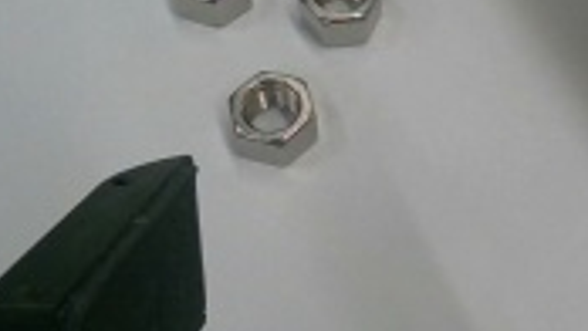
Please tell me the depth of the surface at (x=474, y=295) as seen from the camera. About 17.4 cm
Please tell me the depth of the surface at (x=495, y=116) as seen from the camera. About 19.5 cm
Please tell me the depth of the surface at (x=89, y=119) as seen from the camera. About 20.5 cm
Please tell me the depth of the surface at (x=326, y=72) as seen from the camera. About 20.6 cm
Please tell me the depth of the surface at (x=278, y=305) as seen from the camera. About 17.7 cm
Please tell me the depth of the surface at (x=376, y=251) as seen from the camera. About 18.1 cm
